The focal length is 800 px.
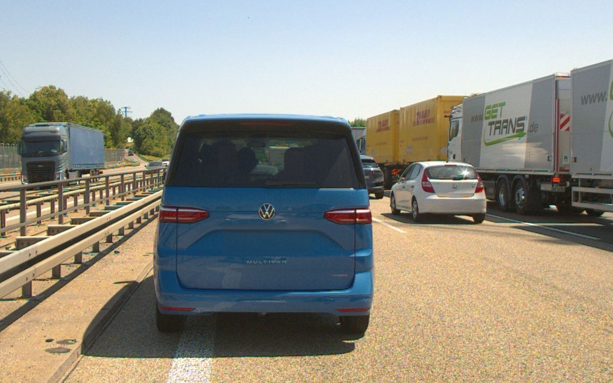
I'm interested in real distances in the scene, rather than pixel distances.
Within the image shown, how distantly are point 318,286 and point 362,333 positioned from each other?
522 mm

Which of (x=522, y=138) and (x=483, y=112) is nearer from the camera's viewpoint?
(x=522, y=138)

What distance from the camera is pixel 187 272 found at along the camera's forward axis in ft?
20.6

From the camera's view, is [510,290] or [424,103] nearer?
[510,290]

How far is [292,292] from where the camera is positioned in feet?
20.8

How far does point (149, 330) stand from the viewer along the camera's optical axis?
23.1ft

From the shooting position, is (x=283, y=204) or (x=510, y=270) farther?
(x=510, y=270)

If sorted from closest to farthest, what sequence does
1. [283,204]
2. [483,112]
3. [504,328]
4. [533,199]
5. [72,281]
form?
[283,204], [504,328], [72,281], [533,199], [483,112]

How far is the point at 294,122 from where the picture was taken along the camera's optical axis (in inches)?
251

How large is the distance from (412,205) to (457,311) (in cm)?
1276

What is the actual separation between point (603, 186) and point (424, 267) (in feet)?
32.7

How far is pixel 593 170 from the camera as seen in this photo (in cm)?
1892

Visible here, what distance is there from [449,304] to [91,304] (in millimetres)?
3738

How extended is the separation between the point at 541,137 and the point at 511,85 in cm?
294

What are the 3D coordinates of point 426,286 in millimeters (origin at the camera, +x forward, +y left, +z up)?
(9859, -1447, -1095)

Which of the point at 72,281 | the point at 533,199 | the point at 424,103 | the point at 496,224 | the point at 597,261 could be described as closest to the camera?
the point at 72,281

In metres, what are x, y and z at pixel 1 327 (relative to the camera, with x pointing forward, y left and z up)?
(6.62, 2.56, -1.09)

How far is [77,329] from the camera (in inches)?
266

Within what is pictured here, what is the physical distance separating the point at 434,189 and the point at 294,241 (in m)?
13.8

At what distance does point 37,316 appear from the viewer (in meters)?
7.26

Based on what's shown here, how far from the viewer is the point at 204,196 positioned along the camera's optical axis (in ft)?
20.6

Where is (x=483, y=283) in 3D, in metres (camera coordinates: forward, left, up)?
(10.26, -2.21, -1.09)

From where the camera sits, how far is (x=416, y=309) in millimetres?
8367
